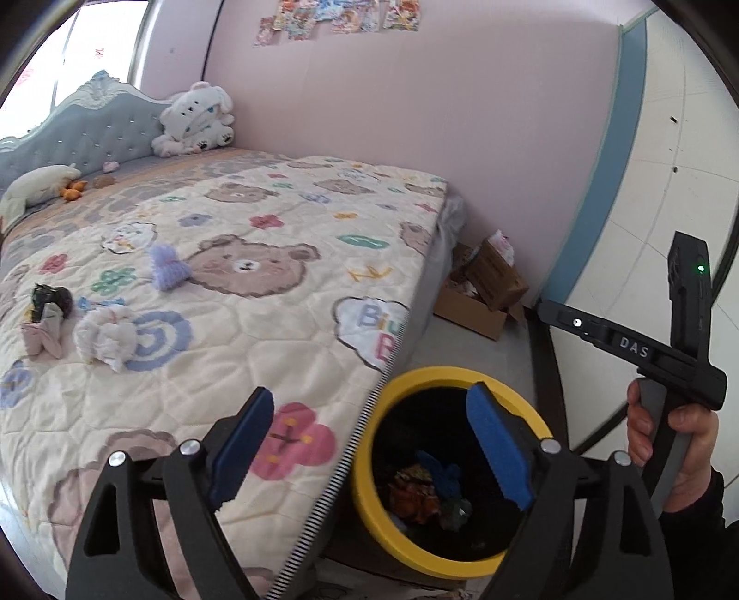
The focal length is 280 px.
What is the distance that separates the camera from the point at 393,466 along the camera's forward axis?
467 millimetres

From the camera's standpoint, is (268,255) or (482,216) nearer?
(268,255)

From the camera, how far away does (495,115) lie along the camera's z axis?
113.9 cm

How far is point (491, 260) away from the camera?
51.37 inches

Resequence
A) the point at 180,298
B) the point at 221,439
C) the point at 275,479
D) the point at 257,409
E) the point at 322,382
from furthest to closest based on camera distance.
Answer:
the point at 180,298 → the point at 322,382 → the point at 275,479 → the point at 257,409 → the point at 221,439

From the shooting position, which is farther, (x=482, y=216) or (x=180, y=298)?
(x=482, y=216)

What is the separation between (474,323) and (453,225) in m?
0.54

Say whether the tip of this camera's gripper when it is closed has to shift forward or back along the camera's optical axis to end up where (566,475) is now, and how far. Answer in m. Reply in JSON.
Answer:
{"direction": "back", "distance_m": 0.076}

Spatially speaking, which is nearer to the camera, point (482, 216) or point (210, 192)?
point (210, 192)

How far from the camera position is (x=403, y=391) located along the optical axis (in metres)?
0.33

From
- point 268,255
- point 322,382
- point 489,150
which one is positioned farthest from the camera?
point 489,150

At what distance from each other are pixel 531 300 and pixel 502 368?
64.0 cm

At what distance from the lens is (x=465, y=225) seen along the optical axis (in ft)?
5.07

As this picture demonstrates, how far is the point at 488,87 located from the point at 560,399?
157.2cm

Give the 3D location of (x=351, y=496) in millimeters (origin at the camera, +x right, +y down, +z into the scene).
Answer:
(-18, 171, 226)

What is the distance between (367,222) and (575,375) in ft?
3.07

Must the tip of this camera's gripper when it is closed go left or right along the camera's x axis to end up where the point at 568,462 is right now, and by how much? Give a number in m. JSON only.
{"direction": "right", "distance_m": 0.058}

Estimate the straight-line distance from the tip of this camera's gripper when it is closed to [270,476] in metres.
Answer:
0.15

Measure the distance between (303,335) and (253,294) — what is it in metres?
0.11

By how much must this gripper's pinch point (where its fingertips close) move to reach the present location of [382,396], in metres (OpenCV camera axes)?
(0.015, 0.059, 0.187)

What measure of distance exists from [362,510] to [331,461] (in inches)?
2.18

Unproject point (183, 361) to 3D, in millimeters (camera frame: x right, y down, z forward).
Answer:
(-198, 50, 252)

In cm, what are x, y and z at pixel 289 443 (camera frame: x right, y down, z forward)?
(-7.2, 11.6, 22.9)

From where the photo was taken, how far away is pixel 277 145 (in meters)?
1.69

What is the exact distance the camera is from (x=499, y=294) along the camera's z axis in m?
1.31

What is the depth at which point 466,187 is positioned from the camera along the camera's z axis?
1427mm

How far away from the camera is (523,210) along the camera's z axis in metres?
1.35
